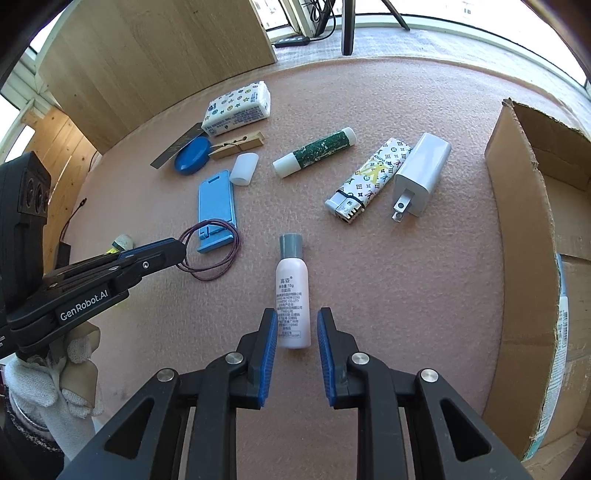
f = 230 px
**Question:** Of the patterned lighter and the grey cap located at (290,242), which object has the smaller physical size?
(a) the grey cap (b) the patterned lighter
**Answer:** a

**Question:** Is the blue cap located at (194,156) supposed to come closer to the camera or go farther from the camera to get to the grey cap located at (290,242)?
(a) closer (b) farther
**Answer:** a

**Question:** Going by the image alone, is the blue cap located at (194,156) on the right or the left of the grey cap located at (290,242)?
(a) left (b) right
**Answer:** a

**Question:** From what you can see on screen, is the blue cap located at (194,156) up or down from the grey cap located at (290,242)?
(a) down (b) up
**Answer:** b

